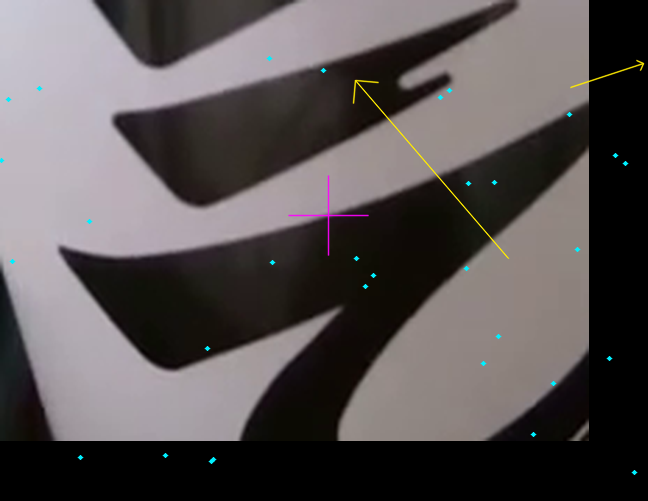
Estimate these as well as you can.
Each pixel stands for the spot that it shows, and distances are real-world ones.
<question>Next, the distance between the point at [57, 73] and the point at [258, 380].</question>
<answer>1.0 inches.</answer>
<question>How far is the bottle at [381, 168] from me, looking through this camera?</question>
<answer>2.3 inches.</answer>
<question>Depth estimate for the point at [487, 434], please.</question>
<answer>2.7 inches.</answer>
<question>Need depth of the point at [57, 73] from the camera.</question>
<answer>2.4 inches.</answer>
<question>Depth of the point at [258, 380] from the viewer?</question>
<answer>2.6 inches.</answer>
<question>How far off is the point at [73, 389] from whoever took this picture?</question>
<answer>3.0 inches.</answer>
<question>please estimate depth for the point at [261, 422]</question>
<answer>2.7 inches.</answer>
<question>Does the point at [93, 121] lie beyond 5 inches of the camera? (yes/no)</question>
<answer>No.</answer>
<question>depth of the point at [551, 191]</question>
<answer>2.4 inches.</answer>
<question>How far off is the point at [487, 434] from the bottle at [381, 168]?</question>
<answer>0.9 inches.</answer>
